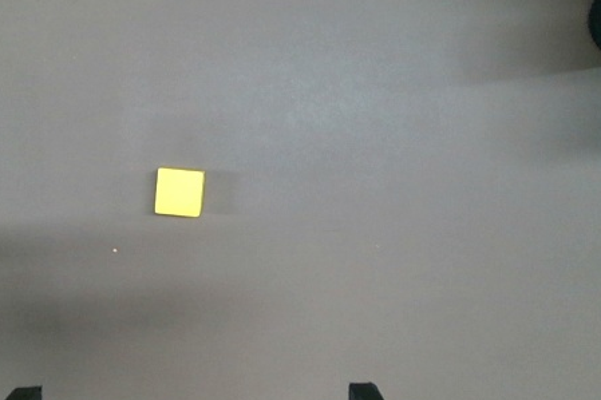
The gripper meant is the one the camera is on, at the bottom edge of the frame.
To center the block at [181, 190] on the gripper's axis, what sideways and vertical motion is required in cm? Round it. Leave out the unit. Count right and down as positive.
(-4, -3)
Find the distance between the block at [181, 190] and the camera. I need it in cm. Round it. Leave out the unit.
54
